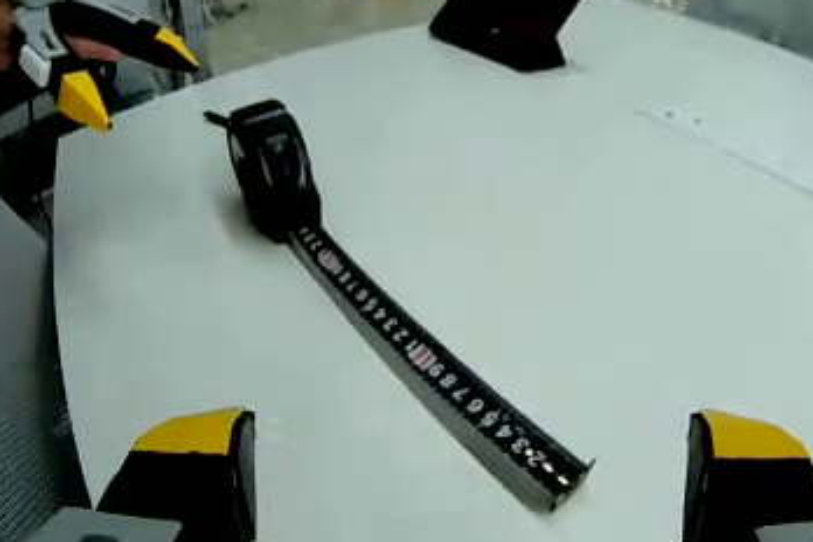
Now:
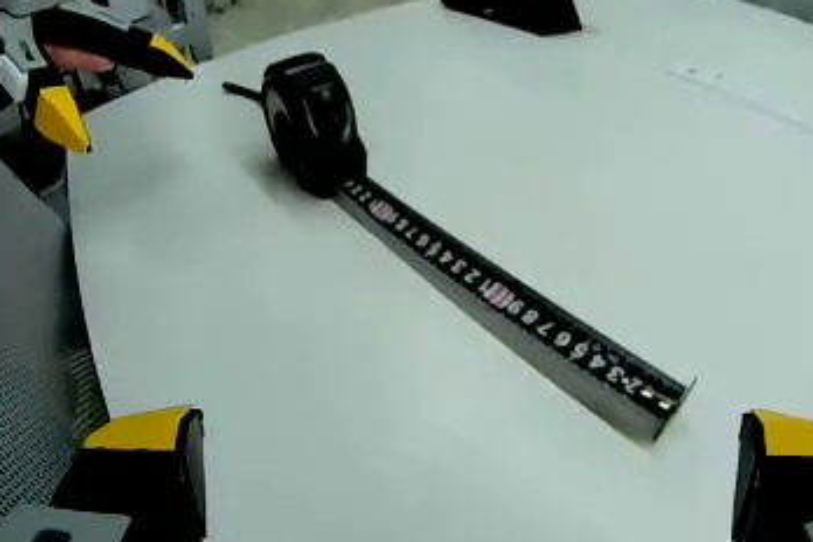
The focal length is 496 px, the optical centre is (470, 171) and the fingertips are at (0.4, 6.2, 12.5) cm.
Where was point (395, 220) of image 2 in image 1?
[340, 272]
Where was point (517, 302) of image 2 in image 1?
[438, 365]
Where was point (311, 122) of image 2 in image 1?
[266, 171]
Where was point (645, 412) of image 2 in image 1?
[542, 487]
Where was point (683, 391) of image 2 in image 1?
[583, 469]
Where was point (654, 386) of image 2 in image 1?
[556, 461]
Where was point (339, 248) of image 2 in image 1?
[288, 294]
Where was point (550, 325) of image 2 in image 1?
[465, 391]
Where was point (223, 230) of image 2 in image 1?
[187, 263]
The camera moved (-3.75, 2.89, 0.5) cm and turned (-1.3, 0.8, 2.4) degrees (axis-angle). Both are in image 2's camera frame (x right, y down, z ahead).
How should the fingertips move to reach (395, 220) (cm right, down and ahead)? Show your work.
In image 1: (340, 272)
Lens distortion: too large to triangulate
Depth by eye: about 28.6 cm
Right of the camera = (x - centre x) * depth / focal length = (395 - 470) * 28.6 / 496 = -4.3 cm
Down from the camera = (y - centre y) * depth / focal length = (220 - 171) * 28.6 / 496 = 2.8 cm
Offset = (right, down, depth) - fingertips = (-4.3, 2.8, 28.6) - (0.4, 6.2, 12.5) = (-4.7, -3.4, 16.1) cm
Between the fingers? no
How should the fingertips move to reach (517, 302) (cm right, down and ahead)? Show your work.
In image 1: (438, 365)
Lens distortion: small
Corrected for the turn = (438, 365) rotated by (1.3, -0.8, -2.4) degrees = (439, 354)
Parallax in x = 439 - 517 = -78 px
Pixels from centre = 439 - 470 = -31 px
Depth = (focal length * move right - pixels from centre * move ahead) / parallax = (496 * (-3.75) - (-31) * 0.5) / (-78) = (-1860 - (-15.5)) / (-78) = -1844.5 / (-78) = 23.6 cm
Right of the camera: about 2.3 cm
Down from the camera: about 6.4 cm
Offset = (right, down, depth) - fingertips = (2.3, 6.4, 23.6) - (0.4, 6.2, 12.5) = (1.9, 0.2, 11.1) cm
Between the fingers? no
